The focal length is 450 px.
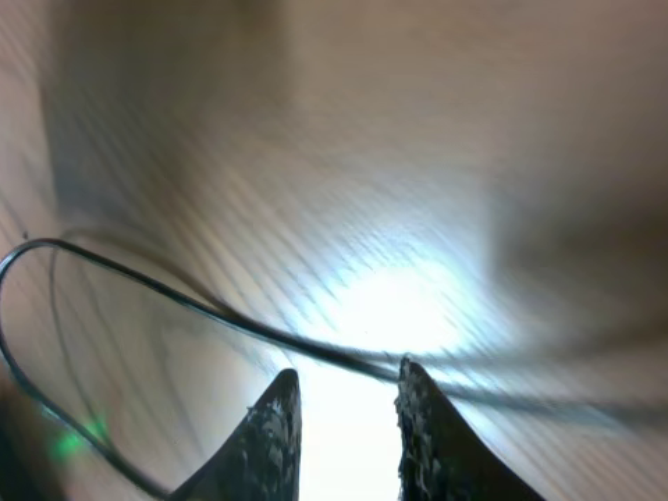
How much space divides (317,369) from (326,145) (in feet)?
0.279

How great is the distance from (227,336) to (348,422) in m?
0.064

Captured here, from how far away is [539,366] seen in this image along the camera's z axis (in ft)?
0.449

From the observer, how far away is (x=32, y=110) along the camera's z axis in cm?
24.8

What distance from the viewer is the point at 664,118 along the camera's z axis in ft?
0.379

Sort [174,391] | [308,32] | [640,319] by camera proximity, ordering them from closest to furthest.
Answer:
[640,319] < [308,32] < [174,391]

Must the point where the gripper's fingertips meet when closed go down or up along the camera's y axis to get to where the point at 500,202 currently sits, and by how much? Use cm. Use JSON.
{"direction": "up", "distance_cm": 4.9}

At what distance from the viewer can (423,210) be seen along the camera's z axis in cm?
14.9

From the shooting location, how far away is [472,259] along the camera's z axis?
143 mm

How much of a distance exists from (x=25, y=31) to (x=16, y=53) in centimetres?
1.5

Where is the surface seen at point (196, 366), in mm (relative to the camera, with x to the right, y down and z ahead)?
(-62, 53, 207)

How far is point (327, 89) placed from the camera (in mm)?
161

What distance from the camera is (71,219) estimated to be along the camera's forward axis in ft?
0.790

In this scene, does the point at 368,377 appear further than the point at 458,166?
Yes

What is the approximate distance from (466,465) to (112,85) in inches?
8.87

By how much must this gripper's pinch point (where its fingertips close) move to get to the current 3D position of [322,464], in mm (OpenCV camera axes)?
(-5, 51, 85)

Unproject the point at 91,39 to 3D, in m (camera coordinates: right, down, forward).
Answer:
(-0.118, -0.103, 0.219)

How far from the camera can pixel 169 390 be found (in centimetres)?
21.8

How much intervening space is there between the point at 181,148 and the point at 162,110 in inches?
0.80

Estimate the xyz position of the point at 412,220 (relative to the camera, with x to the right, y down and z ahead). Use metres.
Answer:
(0.026, -0.010, 0.151)

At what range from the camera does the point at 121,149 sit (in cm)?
21.6

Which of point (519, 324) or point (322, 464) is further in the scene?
point (322, 464)

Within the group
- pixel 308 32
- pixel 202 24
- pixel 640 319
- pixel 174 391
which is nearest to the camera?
pixel 640 319

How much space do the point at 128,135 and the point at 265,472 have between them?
0.193 meters

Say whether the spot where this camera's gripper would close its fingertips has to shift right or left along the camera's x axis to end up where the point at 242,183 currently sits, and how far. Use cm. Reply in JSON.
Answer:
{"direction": "left", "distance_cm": 3.8}

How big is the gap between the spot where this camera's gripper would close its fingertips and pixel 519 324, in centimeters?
7.2

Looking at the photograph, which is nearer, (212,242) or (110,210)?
(212,242)
